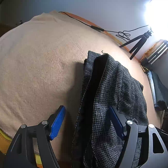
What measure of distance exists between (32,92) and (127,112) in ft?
0.516

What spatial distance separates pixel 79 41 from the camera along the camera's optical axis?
206 mm

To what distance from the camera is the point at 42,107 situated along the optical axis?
10.1cm

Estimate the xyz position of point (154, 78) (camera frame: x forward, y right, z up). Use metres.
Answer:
(0.359, 0.449, 0.041)

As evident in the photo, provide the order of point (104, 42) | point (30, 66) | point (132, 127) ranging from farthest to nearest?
point (104, 42)
point (30, 66)
point (132, 127)

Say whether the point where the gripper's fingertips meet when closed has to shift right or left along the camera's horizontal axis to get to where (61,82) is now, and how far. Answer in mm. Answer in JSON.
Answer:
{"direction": "left", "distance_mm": 45}

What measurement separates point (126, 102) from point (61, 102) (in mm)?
106

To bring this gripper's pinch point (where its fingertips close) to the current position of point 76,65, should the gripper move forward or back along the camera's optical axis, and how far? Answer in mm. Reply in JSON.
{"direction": "forward", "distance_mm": 33}

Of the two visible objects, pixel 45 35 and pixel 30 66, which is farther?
pixel 45 35

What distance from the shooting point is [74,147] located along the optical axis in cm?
8.2

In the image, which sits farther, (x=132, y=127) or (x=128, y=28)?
(x=128, y=28)

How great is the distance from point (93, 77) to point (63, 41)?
0.432ft

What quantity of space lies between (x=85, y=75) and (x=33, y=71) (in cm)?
9.2

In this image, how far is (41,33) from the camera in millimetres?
158

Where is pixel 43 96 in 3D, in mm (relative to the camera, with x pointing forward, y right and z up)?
(109, -61, -18)

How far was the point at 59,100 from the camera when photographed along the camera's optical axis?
117mm

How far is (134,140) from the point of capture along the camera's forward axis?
0.140ft

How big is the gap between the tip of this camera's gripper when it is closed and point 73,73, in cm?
6.7

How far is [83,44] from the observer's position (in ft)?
0.681

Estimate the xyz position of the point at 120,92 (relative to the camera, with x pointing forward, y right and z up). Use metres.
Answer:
(0.119, 0.059, -0.014)

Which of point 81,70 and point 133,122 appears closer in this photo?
point 133,122

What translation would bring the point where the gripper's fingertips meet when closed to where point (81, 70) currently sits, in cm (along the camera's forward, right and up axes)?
(3.3, -1.2, 6.7)

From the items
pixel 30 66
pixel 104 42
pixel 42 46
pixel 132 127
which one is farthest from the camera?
pixel 104 42

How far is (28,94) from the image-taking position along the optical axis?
98 millimetres

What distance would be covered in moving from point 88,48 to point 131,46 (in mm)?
331

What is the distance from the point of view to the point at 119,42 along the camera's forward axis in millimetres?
360

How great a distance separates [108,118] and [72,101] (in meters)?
0.063
